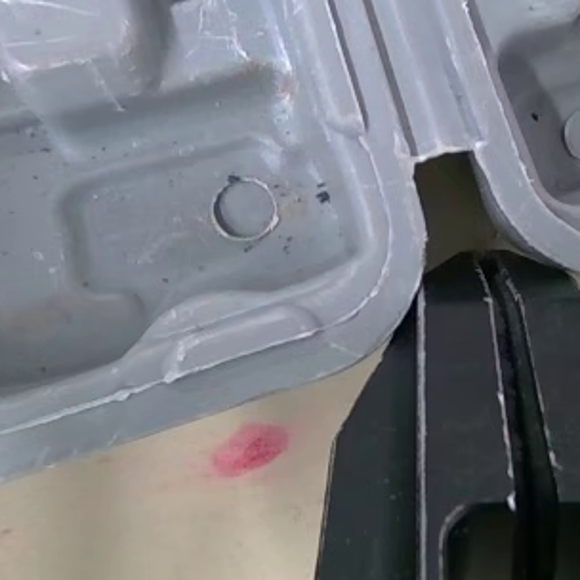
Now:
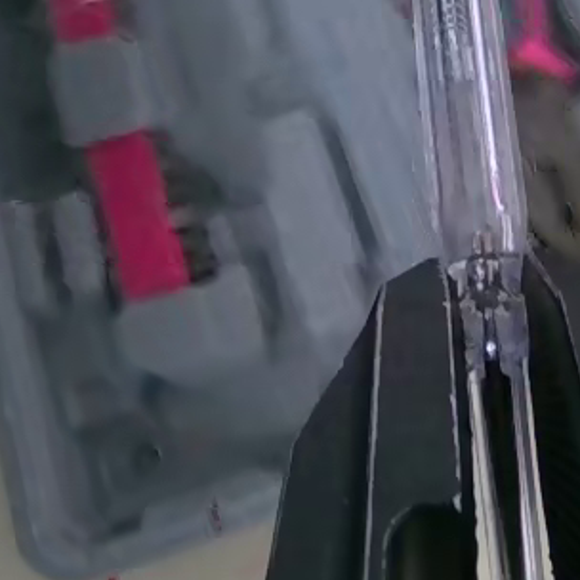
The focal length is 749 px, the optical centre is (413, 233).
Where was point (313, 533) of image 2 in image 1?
on the gripper
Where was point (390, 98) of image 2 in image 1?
out of view
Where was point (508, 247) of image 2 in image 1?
moved
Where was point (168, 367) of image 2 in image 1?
out of view
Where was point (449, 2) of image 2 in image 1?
out of view
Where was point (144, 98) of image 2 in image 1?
out of view
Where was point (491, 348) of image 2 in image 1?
moved
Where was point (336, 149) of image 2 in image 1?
out of view
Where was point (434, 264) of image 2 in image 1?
on the gripper
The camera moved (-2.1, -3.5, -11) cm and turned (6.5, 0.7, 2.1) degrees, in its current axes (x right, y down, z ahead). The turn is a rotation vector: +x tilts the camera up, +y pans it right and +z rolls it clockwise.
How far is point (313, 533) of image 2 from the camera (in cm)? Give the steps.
Match in image 1: it moves with the camera, so can't triangulate
Depth ≈ 5.9 cm
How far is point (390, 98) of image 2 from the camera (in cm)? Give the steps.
Match in image 1: out of view, so can't triangulate
Depth ≈ 21.9 cm
